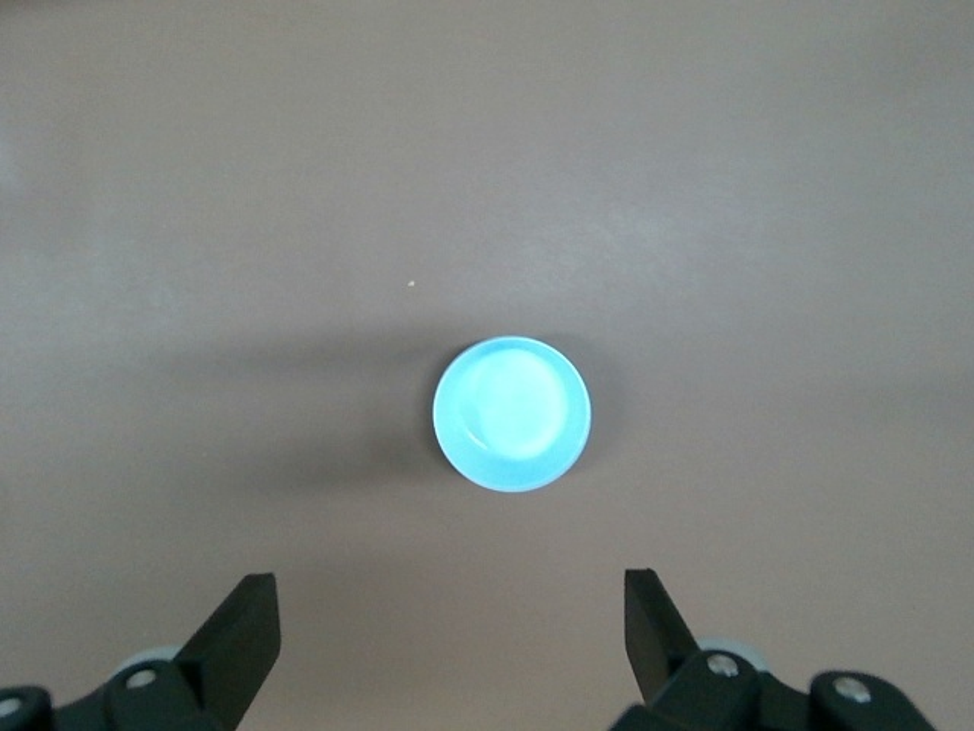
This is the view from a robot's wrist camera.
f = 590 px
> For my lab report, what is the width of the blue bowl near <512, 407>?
roughly 12.6cm
